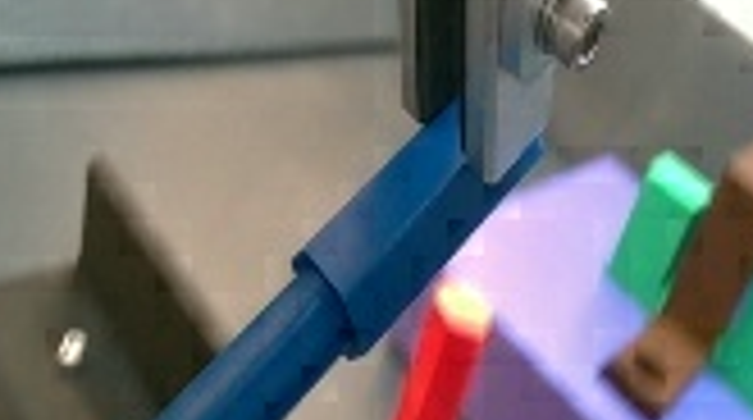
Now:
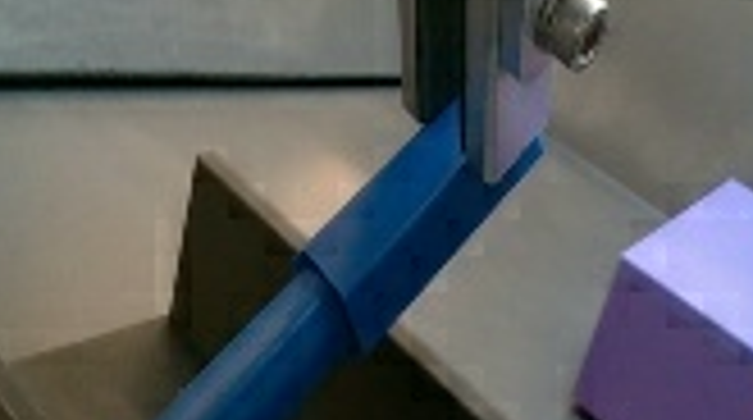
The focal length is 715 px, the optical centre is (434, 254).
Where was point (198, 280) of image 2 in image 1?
[94, 240]
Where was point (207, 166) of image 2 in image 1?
[96, 170]
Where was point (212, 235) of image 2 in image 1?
[100, 212]
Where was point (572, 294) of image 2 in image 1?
hidden
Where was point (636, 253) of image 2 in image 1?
hidden
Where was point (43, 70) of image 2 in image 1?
[26, 59]
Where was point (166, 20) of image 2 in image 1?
[130, 12]
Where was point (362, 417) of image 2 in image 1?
[173, 341]
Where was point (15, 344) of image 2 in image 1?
out of view
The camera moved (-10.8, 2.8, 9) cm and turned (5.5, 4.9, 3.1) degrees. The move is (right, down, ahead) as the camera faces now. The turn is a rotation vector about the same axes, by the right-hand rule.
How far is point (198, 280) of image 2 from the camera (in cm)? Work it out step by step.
Match in image 1: (94, 240)
Lens distortion: small
Without the rotation = (94, 240) rotated by (-5.5, -4.9, -3.1) degrees = (16, 331)
Parallax in x = 16 - 198 = -182 px
Pixels from centre = 16 - 434 = -418 px
Depth = (focal length * move right - pixels from centre * move ahead) / parallax = (715 * (-10.8) - (-418) * 9) / (-182) = (-7722 - (-3762)) / (-182) = -3960 / (-182) = 21.8 cm
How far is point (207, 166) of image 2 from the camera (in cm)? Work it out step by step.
Match in image 1: (96, 170)
Lens distortion: small, but non-square pixels can throw off triangulation
Depth by eye: about 20.6 cm
